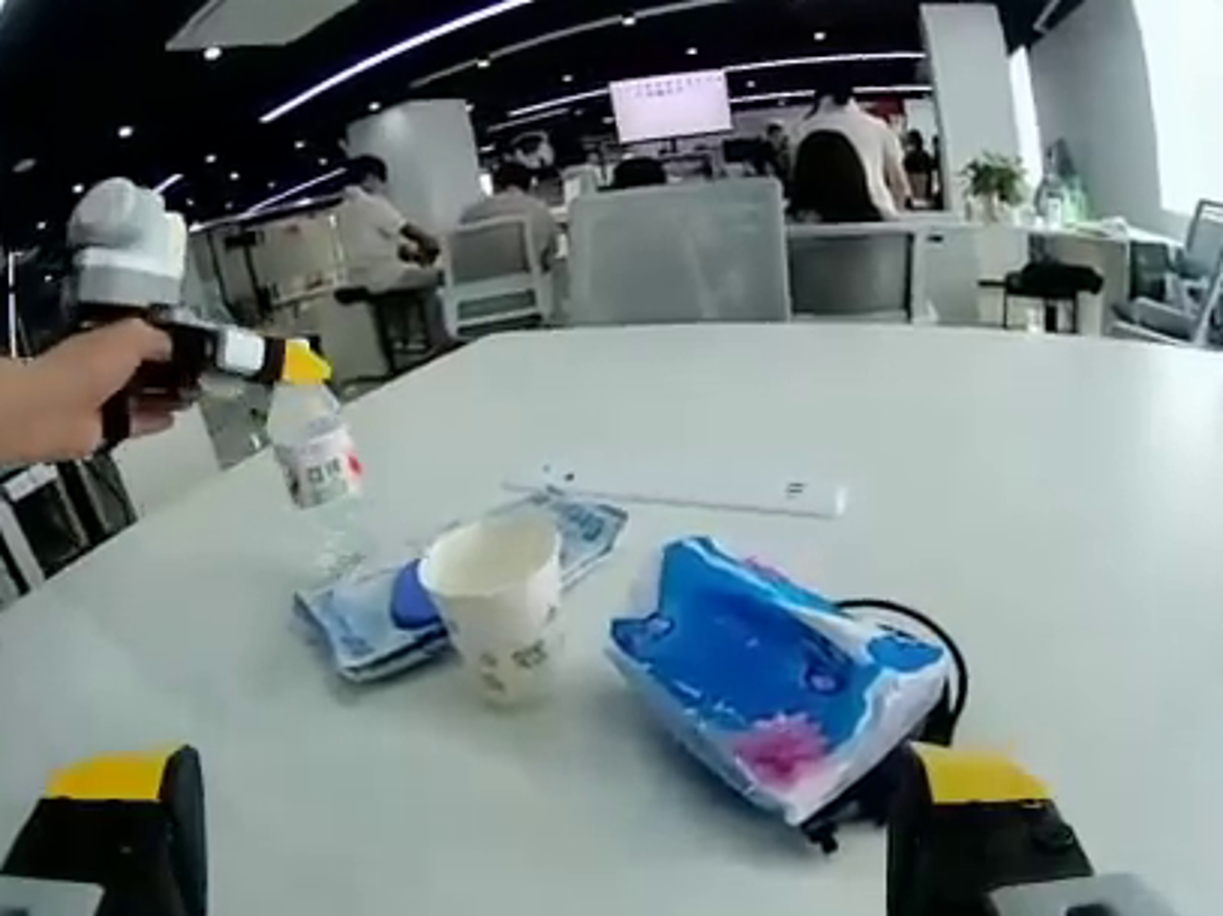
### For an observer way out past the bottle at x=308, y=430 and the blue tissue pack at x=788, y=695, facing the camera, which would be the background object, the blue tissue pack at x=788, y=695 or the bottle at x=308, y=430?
the blue tissue pack

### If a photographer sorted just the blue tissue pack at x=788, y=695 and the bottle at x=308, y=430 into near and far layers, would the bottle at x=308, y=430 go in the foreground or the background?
the background

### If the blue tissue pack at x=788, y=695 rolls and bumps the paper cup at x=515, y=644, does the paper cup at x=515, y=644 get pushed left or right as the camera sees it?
left

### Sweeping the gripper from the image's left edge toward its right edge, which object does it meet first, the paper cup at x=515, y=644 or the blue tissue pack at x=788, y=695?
the paper cup

